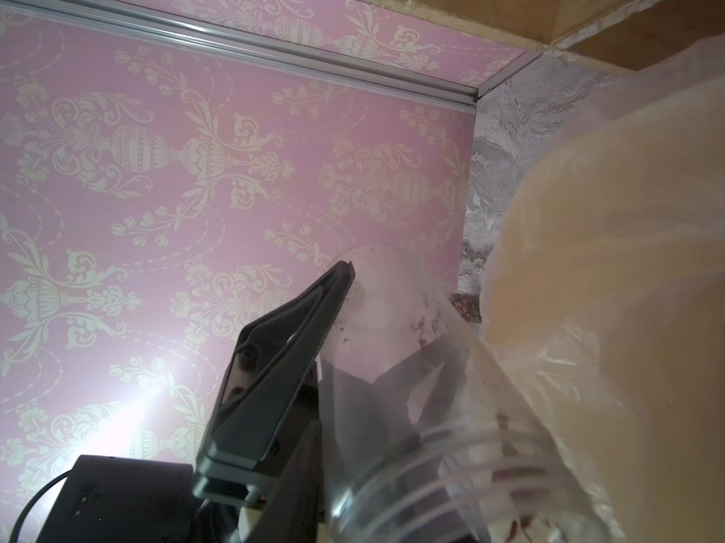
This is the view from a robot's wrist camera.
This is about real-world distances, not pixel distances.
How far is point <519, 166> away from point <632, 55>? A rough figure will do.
12 inches
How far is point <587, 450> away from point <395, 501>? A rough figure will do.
6 inches
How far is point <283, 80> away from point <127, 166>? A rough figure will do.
13 inches
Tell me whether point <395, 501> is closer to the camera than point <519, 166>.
yes
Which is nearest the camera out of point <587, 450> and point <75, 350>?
point <587, 450>
